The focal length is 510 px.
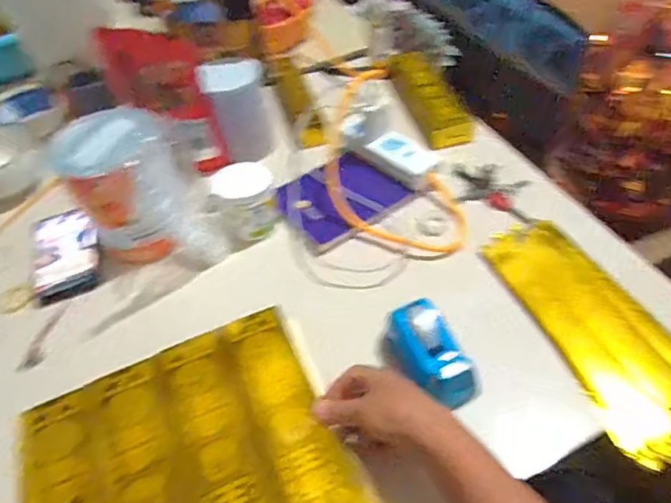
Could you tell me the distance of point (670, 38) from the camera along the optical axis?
2.697 ft

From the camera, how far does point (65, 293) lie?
0.697 m

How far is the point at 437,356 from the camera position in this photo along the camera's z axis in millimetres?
509

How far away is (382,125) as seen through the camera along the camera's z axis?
773 mm

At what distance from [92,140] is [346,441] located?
1.536ft

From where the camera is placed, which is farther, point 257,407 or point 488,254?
point 488,254

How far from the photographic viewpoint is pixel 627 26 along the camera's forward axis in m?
0.862

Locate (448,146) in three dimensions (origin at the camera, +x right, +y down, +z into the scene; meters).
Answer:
(0.178, -0.165, 0.791)

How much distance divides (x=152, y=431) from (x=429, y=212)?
0.428m

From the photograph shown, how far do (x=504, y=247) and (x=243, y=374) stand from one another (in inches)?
14.35

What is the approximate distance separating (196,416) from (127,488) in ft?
0.264

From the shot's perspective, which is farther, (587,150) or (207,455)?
(587,150)

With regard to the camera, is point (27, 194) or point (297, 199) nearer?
point (297, 199)

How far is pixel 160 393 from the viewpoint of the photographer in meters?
0.535

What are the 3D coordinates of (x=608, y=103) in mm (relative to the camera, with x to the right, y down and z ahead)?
(512, -277, 921)

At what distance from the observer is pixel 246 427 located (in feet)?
1.628

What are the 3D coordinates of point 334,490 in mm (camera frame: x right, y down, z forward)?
(0, 204, 443)

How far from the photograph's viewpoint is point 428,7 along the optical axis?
1605 millimetres

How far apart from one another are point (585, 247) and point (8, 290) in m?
0.754

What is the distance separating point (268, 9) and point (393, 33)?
27.58 inches

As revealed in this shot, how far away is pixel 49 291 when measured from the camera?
69.3 cm

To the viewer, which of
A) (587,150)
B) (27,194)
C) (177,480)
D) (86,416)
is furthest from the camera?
(587,150)

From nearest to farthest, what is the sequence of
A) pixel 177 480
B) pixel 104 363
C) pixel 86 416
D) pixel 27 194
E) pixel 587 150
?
pixel 177 480
pixel 86 416
pixel 104 363
pixel 27 194
pixel 587 150
